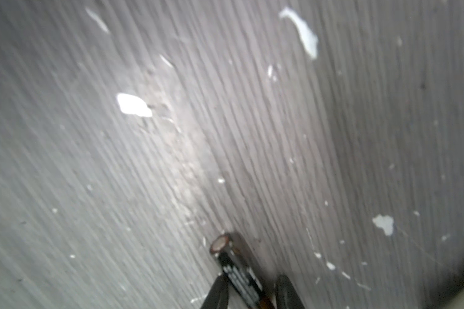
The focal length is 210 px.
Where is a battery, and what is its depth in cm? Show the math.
Position in the image: (237, 270)
Endpoints: (234, 287), (255, 274)
Apparent span = sqrt((255 - 234)^2 + (287 - 274)^2) = 25 px
Real span: about 1.0 cm
Depth = focal length * real span / apparent span = 210 * 1.0 / 25 = 8.4 cm
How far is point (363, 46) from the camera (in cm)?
6.6
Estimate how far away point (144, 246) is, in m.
0.091
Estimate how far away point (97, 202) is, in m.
0.084
